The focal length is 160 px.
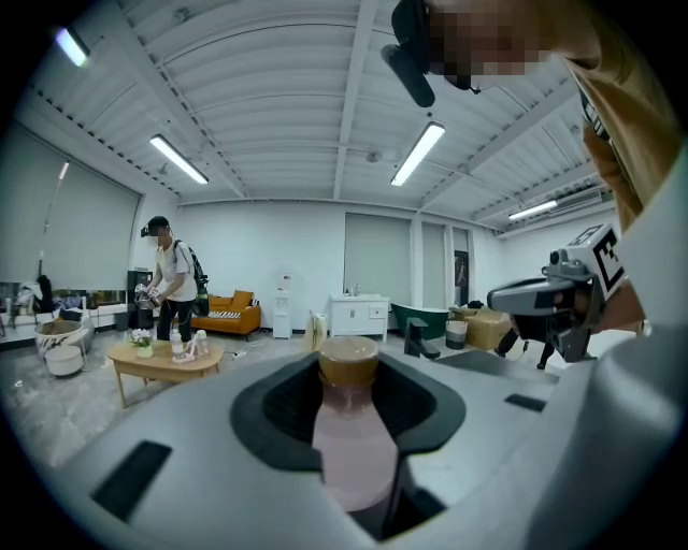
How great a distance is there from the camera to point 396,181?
6.940 ft

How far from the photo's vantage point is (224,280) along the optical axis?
9.079 ft

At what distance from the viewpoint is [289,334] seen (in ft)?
8.69

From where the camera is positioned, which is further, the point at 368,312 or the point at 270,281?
the point at 270,281

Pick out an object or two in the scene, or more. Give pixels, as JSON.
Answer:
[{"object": "pale pink bottle", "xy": [349, 430]}]

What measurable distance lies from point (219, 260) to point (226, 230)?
0.63 metres

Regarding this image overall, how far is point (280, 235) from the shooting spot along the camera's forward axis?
2965 mm

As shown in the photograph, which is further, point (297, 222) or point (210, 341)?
point (297, 222)

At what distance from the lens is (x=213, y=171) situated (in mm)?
2046

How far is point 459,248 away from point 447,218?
2.857 feet

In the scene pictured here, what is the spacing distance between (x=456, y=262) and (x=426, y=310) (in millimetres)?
2115

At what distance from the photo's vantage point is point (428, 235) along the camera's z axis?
3567 mm

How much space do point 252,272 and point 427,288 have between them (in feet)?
12.35

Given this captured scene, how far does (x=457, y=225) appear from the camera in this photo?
3.55 meters

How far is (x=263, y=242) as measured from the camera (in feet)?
9.57

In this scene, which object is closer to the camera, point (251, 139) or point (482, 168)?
point (251, 139)

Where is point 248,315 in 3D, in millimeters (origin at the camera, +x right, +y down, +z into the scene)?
(-1606, 699, 2429)

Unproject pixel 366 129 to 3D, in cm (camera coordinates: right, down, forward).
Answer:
(24.9, -171.6, 153.7)
